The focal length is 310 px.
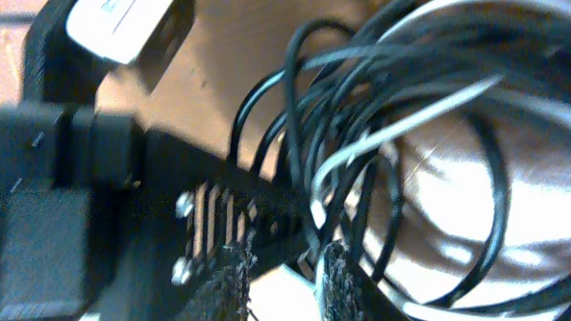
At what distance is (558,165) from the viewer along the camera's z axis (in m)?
0.096

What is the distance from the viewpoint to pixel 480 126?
0.108 metres

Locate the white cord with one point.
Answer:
(389, 133)

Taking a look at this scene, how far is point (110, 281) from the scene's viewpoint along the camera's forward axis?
82mm

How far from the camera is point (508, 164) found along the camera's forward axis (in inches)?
4.14

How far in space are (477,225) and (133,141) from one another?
4.74 inches

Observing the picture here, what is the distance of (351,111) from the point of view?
117 mm

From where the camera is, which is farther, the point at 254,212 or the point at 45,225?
the point at 254,212

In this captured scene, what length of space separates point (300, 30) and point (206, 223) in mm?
93

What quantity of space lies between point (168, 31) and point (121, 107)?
0.236 meters

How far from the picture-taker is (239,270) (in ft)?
0.282

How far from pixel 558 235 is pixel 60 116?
146mm

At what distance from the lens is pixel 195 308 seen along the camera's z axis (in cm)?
6.3

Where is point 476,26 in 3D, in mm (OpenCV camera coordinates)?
(61, -43, 100)

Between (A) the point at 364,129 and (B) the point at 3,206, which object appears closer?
(B) the point at 3,206

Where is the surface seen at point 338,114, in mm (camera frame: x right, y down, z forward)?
(20, -17, 119)

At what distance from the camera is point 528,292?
0.364ft

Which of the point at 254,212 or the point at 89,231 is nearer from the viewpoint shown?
the point at 89,231
